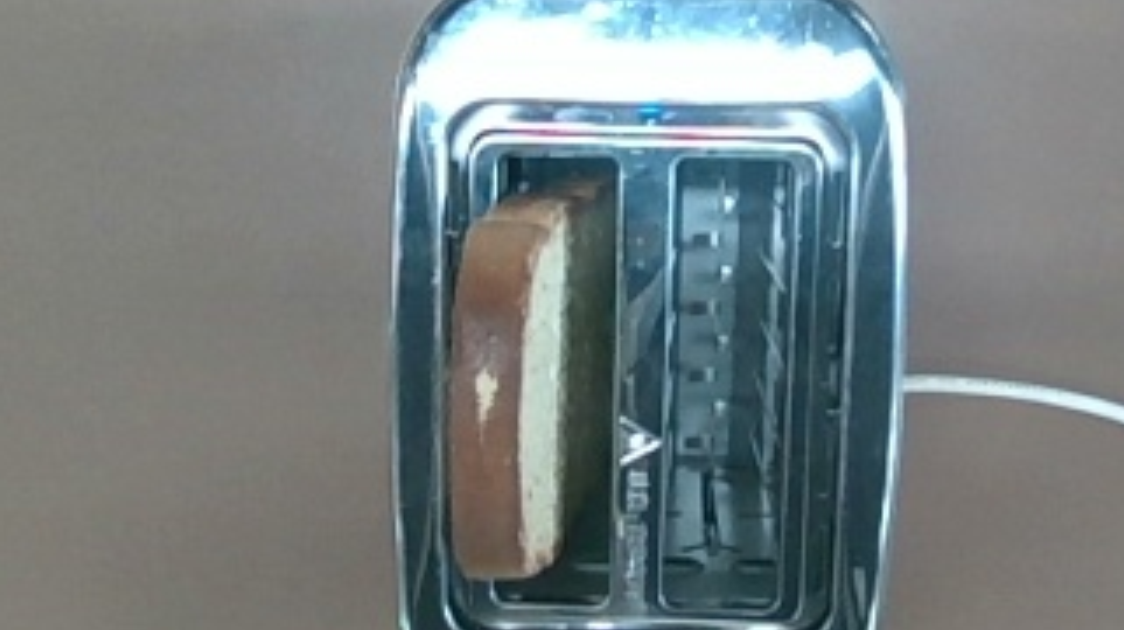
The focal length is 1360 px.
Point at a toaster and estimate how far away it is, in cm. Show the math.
Pixel: (656, 61)
Endpoints: (393, 365), (901, 365)
Apparent size = 901 - 393 = 508 px
Actual size ≈ 15.3 cm
Distance = focal length * actual size / apparent size = 1360 * 15.3 / 508 = 41.0 cm
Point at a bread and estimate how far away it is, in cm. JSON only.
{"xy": [523, 383], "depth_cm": 35.7}
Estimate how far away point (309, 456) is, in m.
0.594
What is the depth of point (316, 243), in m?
0.581
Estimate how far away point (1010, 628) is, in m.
0.604
